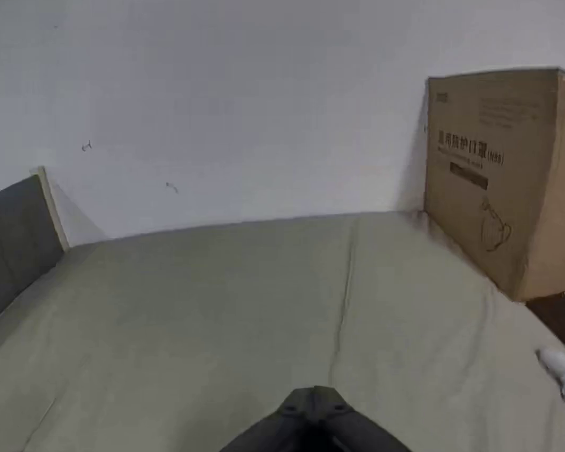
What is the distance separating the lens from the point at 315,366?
438 millimetres

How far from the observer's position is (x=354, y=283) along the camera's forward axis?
64.6 cm

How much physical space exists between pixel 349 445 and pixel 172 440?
1.294 feet

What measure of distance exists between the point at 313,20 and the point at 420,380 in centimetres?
102.8

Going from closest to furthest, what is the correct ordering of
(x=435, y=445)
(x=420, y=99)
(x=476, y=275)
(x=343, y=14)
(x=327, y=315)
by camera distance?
(x=435, y=445)
(x=327, y=315)
(x=476, y=275)
(x=343, y=14)
(x=420, y=99)

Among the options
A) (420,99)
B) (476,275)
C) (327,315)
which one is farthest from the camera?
(420,99)

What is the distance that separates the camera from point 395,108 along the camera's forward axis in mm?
944

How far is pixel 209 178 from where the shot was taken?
41.55 inches

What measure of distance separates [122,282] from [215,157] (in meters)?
0.516

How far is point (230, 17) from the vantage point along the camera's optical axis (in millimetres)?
846

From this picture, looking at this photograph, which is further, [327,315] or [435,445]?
[327,315]

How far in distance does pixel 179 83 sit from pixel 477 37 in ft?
3.483

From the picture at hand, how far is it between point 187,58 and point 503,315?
3.768ft

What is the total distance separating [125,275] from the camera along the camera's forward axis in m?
0.807

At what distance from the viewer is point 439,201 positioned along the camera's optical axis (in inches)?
36.16

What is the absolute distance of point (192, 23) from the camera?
85.2 centimetres

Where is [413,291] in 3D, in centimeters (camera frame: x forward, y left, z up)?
(59.0, -28.1, -13.6)

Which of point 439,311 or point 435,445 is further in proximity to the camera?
point 439,311

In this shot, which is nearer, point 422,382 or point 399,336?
point 422,382

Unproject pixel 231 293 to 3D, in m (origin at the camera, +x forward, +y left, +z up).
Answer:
(0.664, 0.117, -0.150)

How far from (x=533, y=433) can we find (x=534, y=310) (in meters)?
0.318

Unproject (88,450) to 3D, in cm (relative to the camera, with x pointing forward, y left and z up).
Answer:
(30.0, 30.4, -31.6)

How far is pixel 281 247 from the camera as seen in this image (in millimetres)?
858
